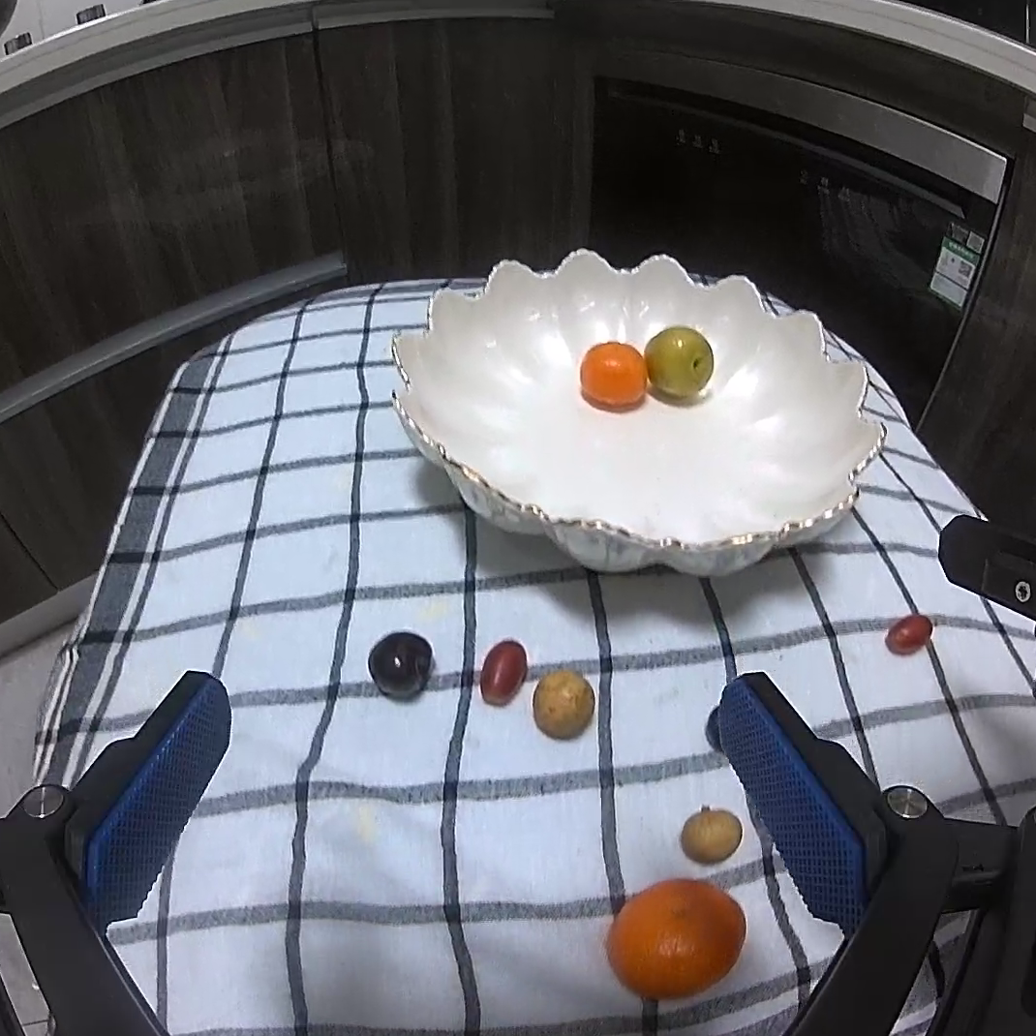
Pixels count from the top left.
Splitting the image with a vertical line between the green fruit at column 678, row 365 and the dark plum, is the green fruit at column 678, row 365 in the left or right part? Right.
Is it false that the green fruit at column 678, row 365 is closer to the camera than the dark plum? Yes.
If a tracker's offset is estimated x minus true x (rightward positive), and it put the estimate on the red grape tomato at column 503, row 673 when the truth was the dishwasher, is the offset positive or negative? Negative.
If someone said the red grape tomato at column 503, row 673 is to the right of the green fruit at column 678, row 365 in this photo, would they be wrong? Yes.
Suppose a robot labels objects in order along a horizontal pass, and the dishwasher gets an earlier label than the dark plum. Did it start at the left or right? Right.
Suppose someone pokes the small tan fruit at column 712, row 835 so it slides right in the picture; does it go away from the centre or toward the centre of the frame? Away from the centre.
